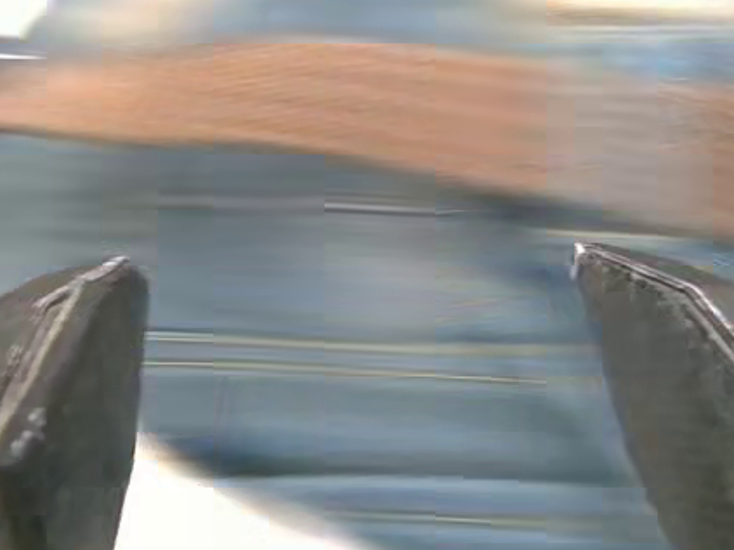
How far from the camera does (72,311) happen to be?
0.073m

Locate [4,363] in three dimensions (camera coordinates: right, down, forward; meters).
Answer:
(-0.036, 0.009, 0.065)

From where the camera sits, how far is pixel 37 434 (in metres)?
0.060

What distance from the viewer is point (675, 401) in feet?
0.259

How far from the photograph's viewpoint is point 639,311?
0.085 m

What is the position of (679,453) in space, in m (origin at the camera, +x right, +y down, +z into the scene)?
(0.035, 0.020, 0.079)

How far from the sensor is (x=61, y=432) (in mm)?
64

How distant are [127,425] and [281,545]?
0.078 metres

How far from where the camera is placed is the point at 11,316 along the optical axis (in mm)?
71

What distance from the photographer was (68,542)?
66 millimetres

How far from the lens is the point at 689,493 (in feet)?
0.252

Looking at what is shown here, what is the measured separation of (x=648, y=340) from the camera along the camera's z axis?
3.30 inches

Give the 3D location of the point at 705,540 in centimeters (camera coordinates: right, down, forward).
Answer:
(3.6, 2.8, 7.5)
